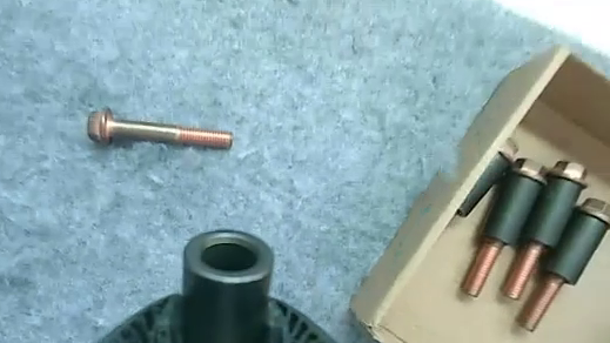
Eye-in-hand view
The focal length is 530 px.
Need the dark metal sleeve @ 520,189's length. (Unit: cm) About 3.5 cm.
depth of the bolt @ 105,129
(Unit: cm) About 27.7 cm.
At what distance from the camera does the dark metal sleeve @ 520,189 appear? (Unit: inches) About 10.6 in.
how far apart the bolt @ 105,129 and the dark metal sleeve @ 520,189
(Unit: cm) About 21.5 cm.
